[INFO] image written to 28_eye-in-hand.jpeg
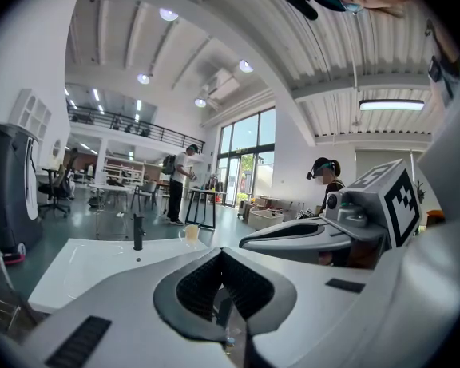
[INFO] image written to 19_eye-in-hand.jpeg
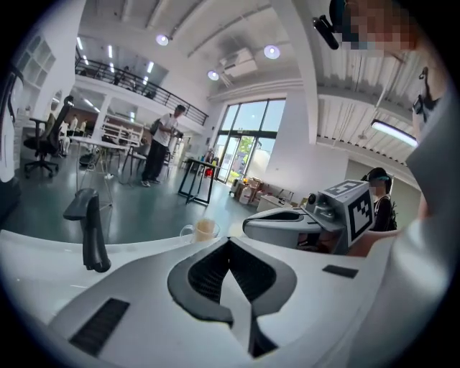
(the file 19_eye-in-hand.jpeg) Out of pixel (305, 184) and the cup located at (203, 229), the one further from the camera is pixel (305, 184).
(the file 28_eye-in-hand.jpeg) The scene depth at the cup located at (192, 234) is 0.6 meters.
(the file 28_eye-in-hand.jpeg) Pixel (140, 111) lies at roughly 5.7 meters from the camera.
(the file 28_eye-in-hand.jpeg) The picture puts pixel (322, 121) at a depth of 2.3 meters.
